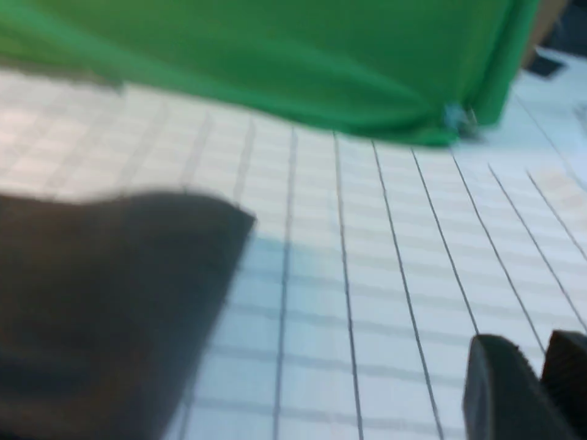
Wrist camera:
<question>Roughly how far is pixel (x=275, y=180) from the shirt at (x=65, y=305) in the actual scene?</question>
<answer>28.0 centimetres.</answer>
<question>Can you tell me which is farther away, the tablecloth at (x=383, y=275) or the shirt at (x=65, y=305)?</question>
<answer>The tablecloth.</answer>
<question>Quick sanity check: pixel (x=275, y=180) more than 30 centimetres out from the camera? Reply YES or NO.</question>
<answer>YES.</answer>
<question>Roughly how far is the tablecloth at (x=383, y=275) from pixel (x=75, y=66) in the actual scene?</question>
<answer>44.0 centimetres.</answer>
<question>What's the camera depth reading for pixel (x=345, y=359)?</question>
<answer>35.6 centimetres.</answer>
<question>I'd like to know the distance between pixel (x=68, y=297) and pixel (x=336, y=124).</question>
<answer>43.9 centimetres.</answer>
